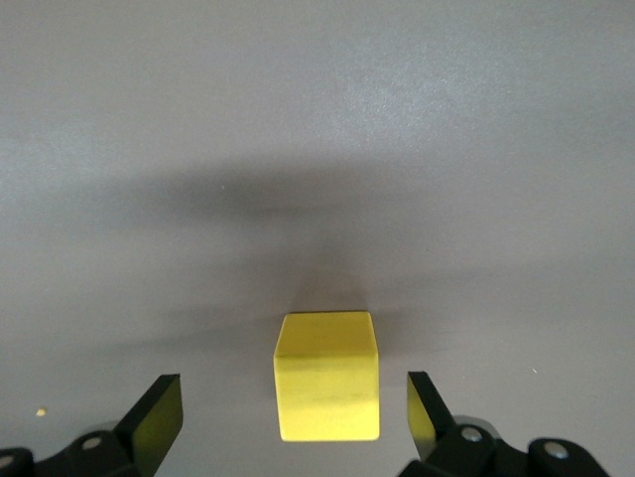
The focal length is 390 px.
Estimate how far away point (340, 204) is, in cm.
21.2
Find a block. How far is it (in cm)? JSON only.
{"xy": [327, 376], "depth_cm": 18.3}
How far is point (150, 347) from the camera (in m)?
0.238
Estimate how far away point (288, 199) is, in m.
0.212
